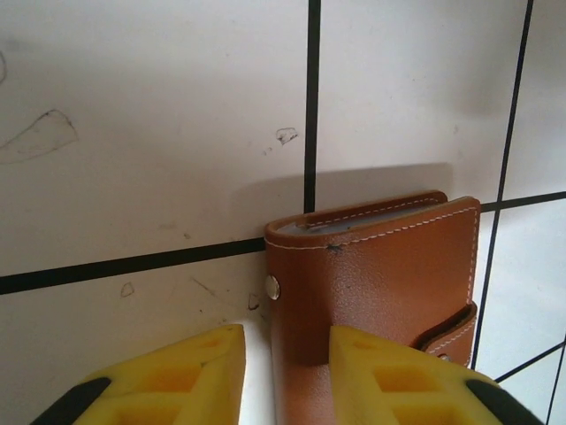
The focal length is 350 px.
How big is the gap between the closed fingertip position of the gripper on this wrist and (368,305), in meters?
0.024

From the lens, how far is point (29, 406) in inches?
3.11

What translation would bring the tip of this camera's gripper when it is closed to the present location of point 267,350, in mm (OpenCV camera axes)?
(-6, 8, 15)

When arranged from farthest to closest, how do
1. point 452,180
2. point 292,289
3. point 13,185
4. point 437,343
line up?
point 452,180 > point 437,343 > point 292,289 > point 13,185

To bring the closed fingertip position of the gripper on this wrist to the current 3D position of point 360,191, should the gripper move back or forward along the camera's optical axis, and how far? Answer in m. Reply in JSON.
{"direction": "forward", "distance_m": 0.019}

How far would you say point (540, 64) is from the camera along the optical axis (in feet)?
0.480

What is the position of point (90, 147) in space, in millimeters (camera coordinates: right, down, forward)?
(-41, -14, 74)

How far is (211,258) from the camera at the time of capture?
93mm

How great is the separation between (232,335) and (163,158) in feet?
0.146

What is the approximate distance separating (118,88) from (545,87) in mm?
171

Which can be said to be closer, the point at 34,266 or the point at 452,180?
the point at 34,266

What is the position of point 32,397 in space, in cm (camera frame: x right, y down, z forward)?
(-5.7, 4.1, 7.9)

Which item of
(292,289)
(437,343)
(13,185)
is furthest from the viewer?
(437,343)

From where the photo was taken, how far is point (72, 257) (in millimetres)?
77

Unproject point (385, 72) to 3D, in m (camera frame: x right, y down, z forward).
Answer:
(0.032, -0.044, 0.108)

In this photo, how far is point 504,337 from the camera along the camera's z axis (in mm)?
183

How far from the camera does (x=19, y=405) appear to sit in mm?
78

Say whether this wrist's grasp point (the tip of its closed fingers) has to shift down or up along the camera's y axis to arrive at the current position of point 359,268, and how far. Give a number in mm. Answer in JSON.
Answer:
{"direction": "up", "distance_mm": 20}

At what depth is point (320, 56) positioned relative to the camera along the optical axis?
9.6 centimetres

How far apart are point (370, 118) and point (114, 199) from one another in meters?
0.077

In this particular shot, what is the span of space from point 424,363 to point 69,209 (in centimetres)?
8.0

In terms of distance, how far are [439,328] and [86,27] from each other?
4.95 inches

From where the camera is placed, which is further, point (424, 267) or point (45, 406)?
point (424, 267)

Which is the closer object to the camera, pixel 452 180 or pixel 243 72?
pixel 243 72

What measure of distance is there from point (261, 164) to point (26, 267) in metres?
0.058

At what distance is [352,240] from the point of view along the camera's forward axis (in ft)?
0.291

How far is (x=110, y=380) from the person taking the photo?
0.208ft
